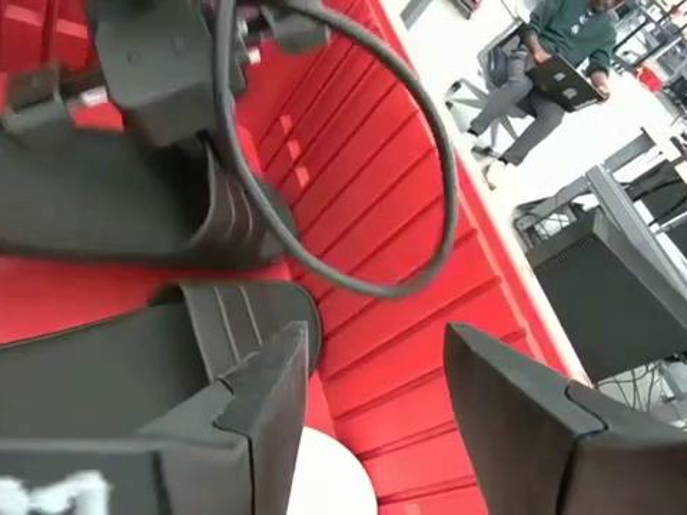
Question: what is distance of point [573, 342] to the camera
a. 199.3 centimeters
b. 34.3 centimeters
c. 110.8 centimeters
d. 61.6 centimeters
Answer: a.

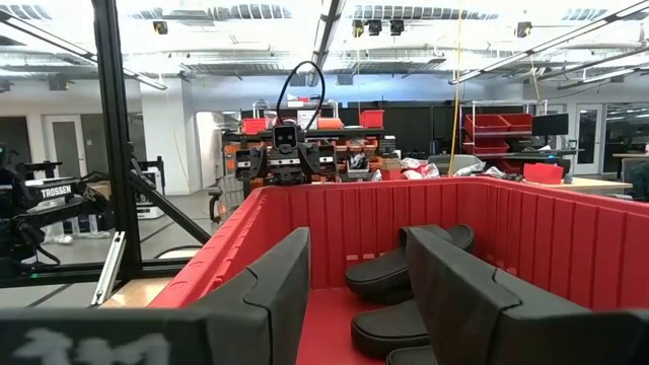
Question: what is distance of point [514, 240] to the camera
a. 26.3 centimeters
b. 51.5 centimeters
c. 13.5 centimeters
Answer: b.

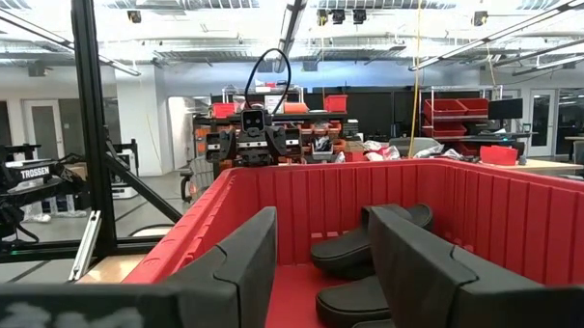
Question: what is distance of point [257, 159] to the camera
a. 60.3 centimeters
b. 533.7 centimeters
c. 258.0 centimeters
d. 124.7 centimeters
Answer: a.

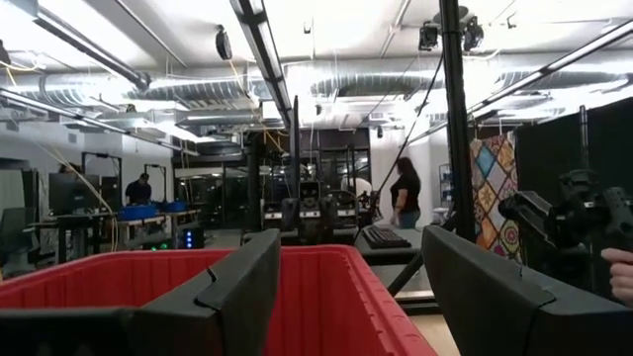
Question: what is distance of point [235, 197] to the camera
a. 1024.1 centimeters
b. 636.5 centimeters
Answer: b.

